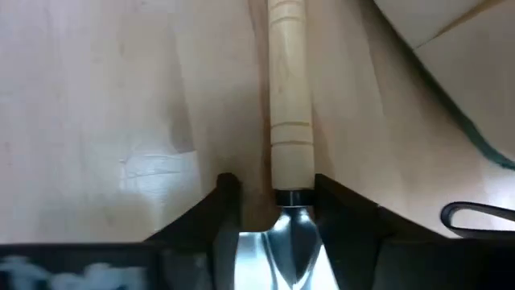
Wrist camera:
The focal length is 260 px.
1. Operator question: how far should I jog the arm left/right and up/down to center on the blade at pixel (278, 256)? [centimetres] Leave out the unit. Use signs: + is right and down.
(-0.2, 2.0)
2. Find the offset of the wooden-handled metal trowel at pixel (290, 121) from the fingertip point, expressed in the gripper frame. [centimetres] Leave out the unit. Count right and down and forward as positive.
(0.2, -3.0, -0.5)
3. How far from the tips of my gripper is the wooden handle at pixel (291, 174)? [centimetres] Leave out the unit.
1.8
